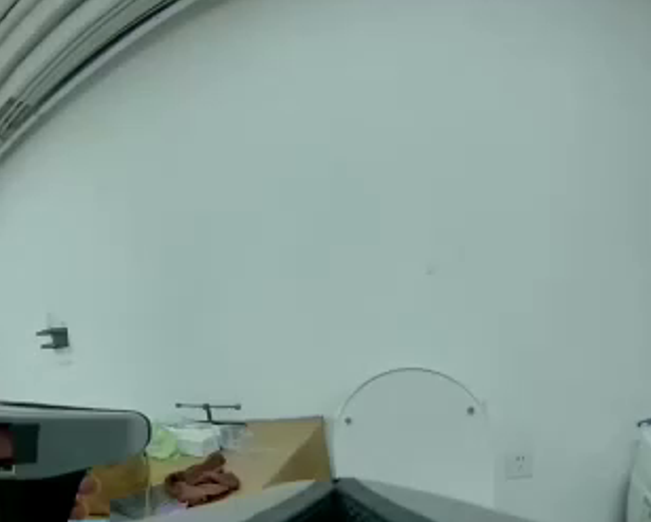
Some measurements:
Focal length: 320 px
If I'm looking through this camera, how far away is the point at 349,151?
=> 1016 mm
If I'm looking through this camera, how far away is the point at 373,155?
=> 993 mm
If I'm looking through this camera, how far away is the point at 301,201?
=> 1034 mm
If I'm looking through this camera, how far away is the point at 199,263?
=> 1110 mm
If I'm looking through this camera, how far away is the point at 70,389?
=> 1256 mm
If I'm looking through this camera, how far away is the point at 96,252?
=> 1293 mm
